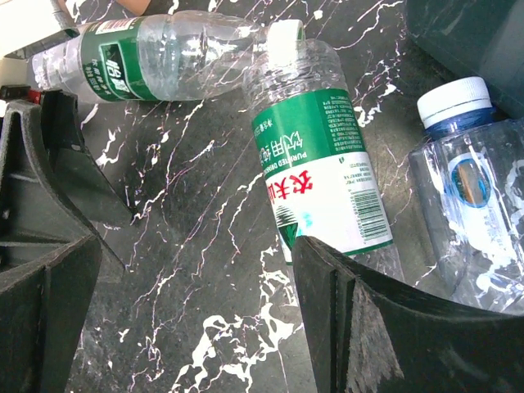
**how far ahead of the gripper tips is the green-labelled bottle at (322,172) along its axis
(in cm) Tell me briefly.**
Something like 5.1 cm.

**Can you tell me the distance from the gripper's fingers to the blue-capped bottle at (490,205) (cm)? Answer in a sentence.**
That's about 17.1 cm.

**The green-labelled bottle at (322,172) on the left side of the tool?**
No

